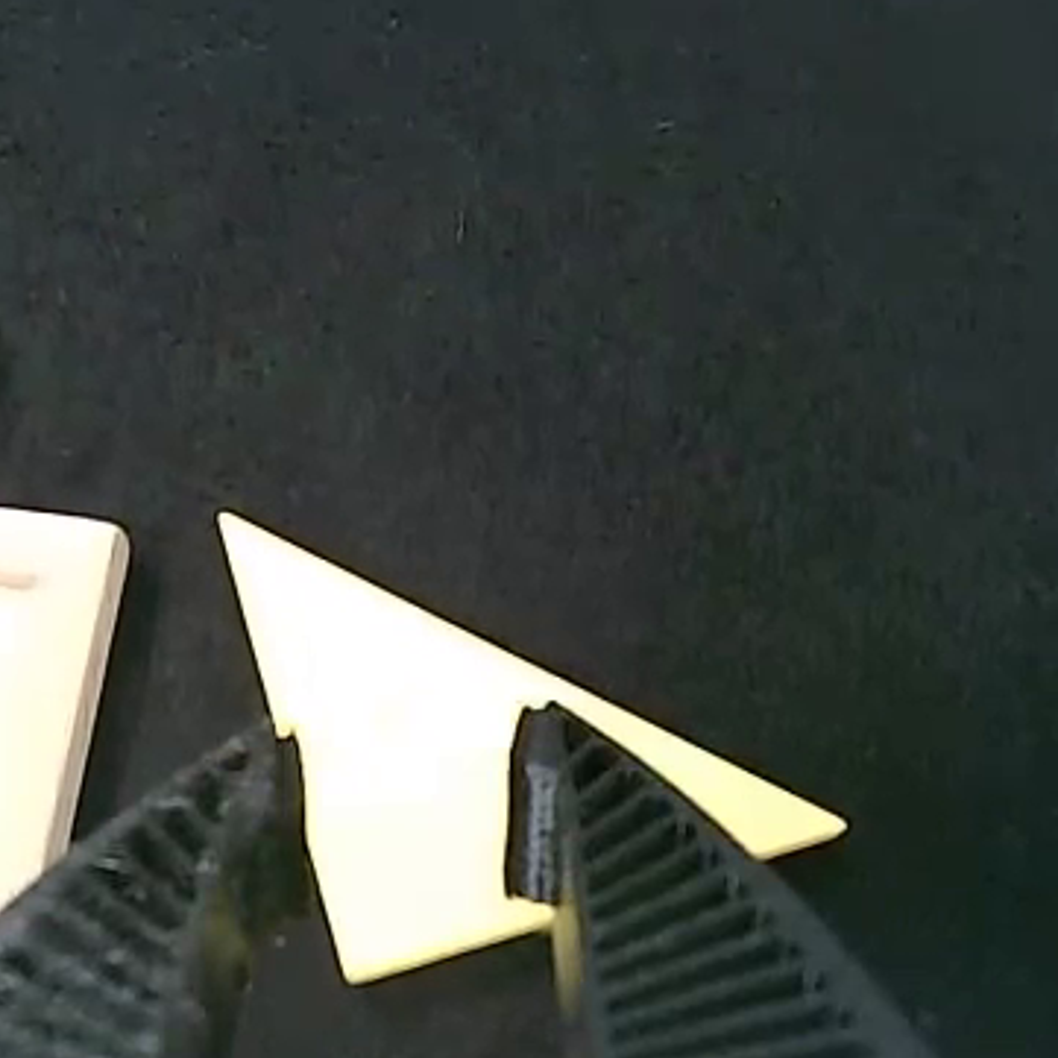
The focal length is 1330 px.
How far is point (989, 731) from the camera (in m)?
0.190
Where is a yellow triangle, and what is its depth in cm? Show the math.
Position in the image: (417, 740)
Opposite edges: (379, 978), (535, 666)
Size in pixels = sqrt((535 - 379)^2 + (978 - 666)^2) = 349 px
Actual size: about 4.8 cm
Depth = focal length * actual size / size in pixels = 1330 * 4.8 / 349 = 18.3 cm
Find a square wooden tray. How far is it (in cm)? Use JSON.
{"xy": [80, 666], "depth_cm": 18.8}
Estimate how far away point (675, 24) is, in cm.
23.7
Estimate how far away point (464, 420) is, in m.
0.208
